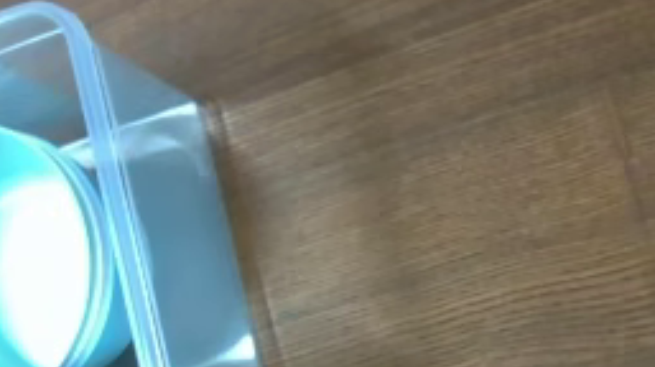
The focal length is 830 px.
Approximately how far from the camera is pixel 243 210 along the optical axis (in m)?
0.384

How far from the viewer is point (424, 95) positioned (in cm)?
35.8

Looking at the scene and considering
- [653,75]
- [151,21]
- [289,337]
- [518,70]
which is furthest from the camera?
[151,21]

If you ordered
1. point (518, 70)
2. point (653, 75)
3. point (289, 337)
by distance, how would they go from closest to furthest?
1. point (653, 75)
2. point (518, 70)
3. point (289, 337)

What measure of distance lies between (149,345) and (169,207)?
69 millimetres

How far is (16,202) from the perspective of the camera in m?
0.403

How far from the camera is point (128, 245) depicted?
0.951ft

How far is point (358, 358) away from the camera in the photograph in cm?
35.3

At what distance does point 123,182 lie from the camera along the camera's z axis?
0.301m

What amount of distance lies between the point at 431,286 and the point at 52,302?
17.6 centimetres

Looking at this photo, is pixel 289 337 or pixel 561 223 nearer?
pixel 561 223

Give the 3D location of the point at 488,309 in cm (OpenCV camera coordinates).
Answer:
(6.7, 5.2, 33.3)

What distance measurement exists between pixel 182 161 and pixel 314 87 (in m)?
0.067

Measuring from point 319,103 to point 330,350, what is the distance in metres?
0.109

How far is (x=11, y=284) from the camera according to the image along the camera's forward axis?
403 mm

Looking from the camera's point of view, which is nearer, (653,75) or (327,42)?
(653,75)

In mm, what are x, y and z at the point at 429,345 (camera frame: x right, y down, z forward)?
(43, 68, 341)

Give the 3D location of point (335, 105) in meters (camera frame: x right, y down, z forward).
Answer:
(0.005, -0.034, 0.374)

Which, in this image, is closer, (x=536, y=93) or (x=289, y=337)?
(x=536, y=93)

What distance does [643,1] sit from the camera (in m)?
0.326

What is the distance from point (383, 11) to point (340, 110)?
0.047m

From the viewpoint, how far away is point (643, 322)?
30.8cm

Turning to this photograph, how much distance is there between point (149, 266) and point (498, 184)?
14.1 cm
